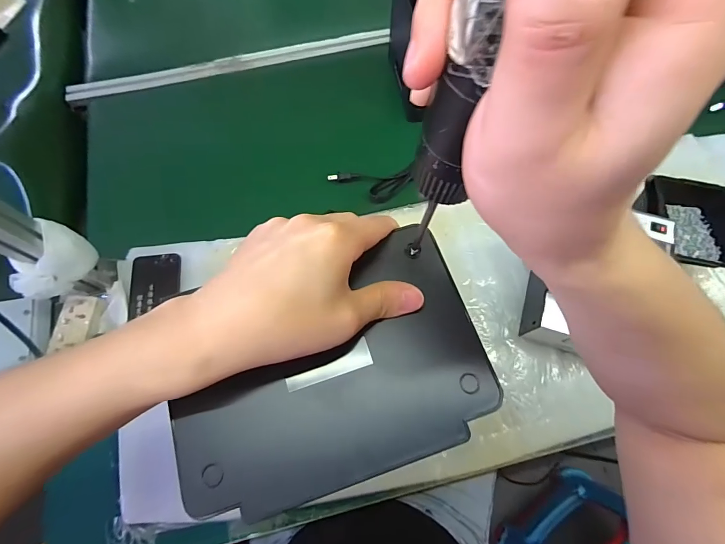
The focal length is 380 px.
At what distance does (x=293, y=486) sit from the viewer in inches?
8.31

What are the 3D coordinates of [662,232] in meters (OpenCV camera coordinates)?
(0.392, -0.051, 0.495)

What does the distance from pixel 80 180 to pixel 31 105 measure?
0.664ft

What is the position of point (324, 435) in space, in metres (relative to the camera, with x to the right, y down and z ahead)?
(-0.022, 0.097, 0.222)

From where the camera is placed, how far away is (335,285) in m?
0.203

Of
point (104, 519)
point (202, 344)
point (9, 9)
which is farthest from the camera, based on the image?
point (9, 9)

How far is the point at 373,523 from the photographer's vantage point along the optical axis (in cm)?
57.1

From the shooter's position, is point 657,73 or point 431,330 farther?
point 431,330

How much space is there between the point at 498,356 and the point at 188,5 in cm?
107.1

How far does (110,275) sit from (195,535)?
412 millimetres

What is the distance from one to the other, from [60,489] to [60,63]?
0.884m

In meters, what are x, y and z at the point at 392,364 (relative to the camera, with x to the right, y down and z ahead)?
(0.019, 0.058, 0.235)

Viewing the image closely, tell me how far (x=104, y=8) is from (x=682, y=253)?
1.311 m

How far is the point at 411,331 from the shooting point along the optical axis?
242 mm

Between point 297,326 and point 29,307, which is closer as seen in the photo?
point 297,326

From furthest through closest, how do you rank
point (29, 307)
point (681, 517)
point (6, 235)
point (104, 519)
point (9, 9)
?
1. point (9, 9)
2. point (29, 307)
3. point (104, 519)
4. point (6, 235)
5. point (681, 517)

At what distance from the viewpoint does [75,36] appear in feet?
2.903

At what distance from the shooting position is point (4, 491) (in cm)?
19.5

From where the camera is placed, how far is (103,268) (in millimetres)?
600

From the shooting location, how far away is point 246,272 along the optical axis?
0.649 feet

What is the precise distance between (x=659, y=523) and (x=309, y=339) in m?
0.249

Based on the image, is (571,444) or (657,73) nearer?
(657,73)

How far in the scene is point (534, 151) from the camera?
0.098m
